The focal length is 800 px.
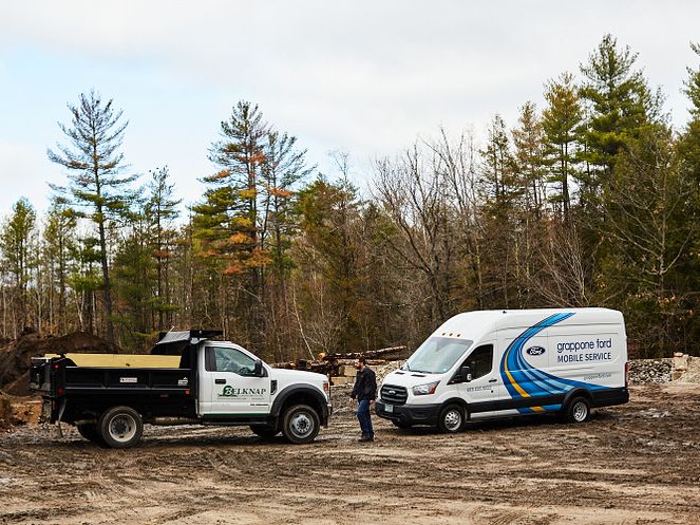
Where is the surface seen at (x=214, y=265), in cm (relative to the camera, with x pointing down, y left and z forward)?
(23, 973, 5769)

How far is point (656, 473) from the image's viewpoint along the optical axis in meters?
12.2

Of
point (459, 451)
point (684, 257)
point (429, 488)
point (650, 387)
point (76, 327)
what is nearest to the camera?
point (429, 488)

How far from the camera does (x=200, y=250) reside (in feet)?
192

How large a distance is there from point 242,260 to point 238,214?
292 centimetres

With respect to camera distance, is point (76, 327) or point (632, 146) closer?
point (632, 146)

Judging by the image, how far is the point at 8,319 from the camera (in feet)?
210

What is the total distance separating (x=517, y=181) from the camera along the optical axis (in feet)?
165

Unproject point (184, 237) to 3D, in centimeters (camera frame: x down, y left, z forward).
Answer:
(-192, 1255, 6064)

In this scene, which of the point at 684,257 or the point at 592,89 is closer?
the point at 684,257

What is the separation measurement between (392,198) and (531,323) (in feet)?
86.9

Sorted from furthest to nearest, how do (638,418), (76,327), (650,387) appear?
(76,327) > (650,387) > (638,418)

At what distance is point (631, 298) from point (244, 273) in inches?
1037

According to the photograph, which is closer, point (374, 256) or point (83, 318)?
point (374, 256)

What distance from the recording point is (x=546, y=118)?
174 feet

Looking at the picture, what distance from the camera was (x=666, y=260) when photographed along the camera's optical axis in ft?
128

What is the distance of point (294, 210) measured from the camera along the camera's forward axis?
53.9 metres

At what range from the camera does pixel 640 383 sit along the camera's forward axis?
1185 inches

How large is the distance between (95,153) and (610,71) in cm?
3227

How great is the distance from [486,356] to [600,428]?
3119mm

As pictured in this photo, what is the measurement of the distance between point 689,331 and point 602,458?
88.0 ft

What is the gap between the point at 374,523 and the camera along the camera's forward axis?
9226 millimetres

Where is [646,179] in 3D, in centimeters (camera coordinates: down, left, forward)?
(-408, -1451, 3911)
